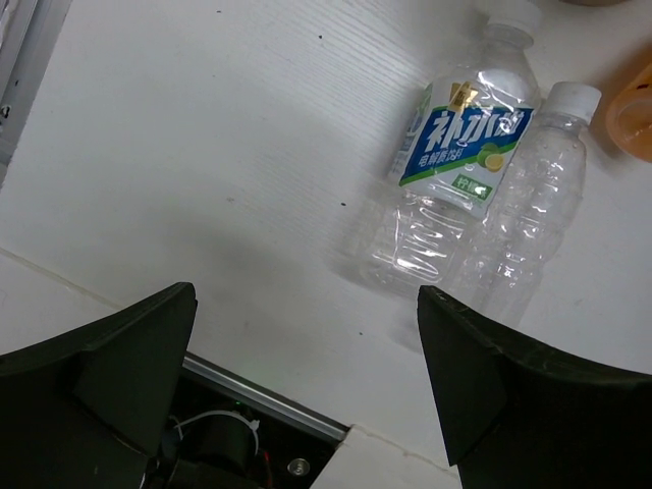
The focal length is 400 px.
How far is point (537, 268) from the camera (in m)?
0.276
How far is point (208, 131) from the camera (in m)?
0.293
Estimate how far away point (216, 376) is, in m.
0.345
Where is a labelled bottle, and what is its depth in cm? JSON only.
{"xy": [474, 114], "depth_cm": 23.4}
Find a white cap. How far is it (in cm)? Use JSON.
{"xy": [574, 99], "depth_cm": 25.2}
